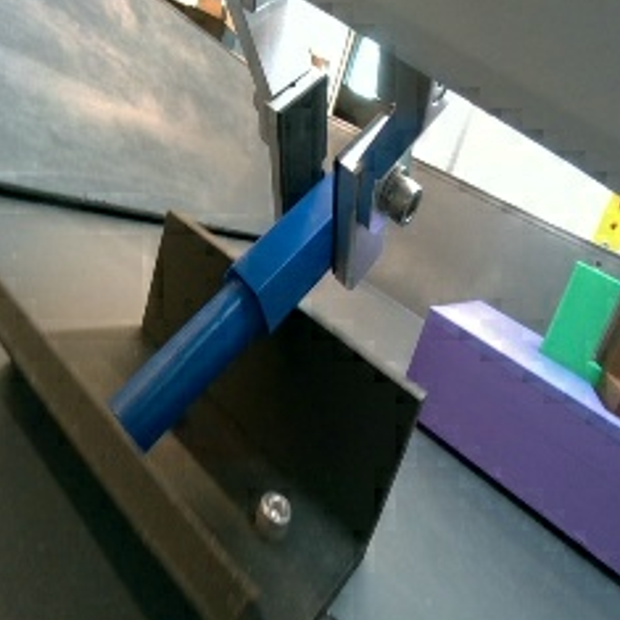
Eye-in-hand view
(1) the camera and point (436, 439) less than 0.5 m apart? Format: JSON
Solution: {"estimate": true}
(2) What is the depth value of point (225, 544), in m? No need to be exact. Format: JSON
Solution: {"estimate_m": 0.11}
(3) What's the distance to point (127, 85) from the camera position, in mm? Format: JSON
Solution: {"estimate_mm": 361}
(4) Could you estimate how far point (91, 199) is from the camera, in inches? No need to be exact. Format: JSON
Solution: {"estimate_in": 12}
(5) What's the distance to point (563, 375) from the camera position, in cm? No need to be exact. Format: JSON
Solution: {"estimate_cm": 26}
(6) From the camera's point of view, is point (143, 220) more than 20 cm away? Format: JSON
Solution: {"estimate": true}
